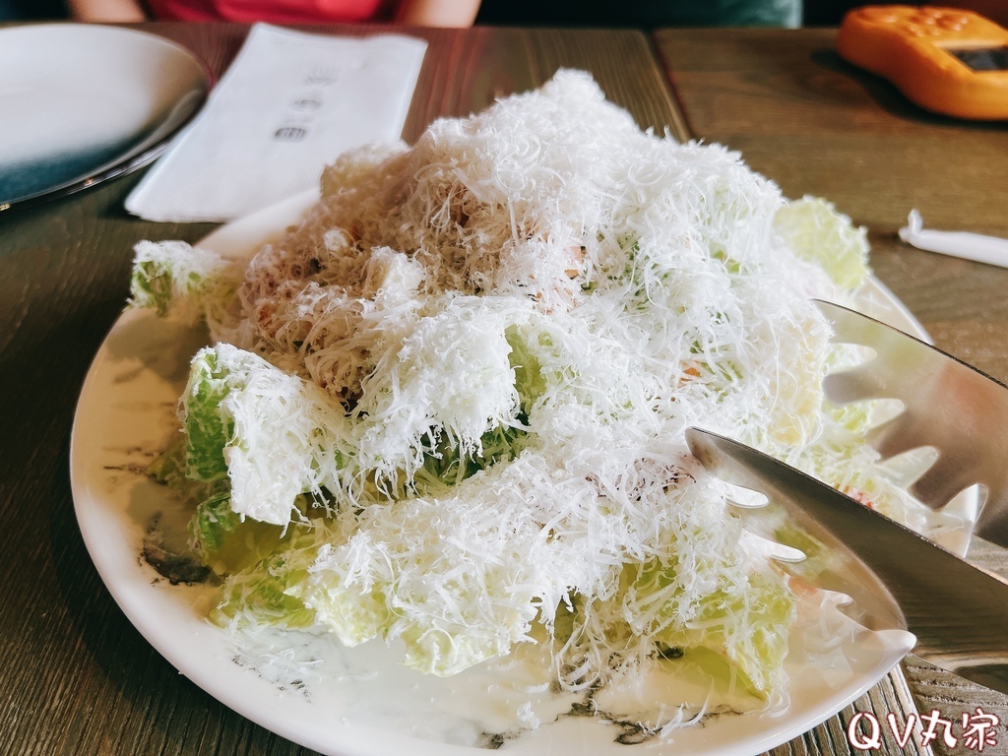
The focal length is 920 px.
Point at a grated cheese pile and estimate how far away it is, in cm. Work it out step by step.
Location: (514, 391)
Edge pixels: (169, 452), (829, 348)
Apparent span = sqrt((829 - 169)^2 + (452 - 348)^2) = 668 px
Actual span: about 17.0 cm
Distance from the camera = focal length * actual span / apparent span = 920 * 17.0 / 668 = 23.4 cm
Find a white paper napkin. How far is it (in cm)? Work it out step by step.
Location: (282, 123)
Edge pixels: (130, 212), (422, 40)
Apparent span = sqrt((422 - 130)^2 + (212 - 40)^2) = 339 px
Actual span: about 16.2 cm
Distance from the camera = focal length * actual span / apparent span = 920 * 16.2 / 339 = 44.0 cm
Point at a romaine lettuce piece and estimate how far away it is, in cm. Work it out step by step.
Location: (181, 280)
Edge pixels: (132, 274), (237, 287)
Apparent span = sqrt((237 - 132)^2 + (287 - 274)^2) = 106 px
Actual span: about 3.2 cm
Distance from the camera = focal length * actual span / apparent span = 920 * 3.2 / 106 = 27.8 cm
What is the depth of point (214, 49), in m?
0.49
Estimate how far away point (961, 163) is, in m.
0.43
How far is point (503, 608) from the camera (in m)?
0.21
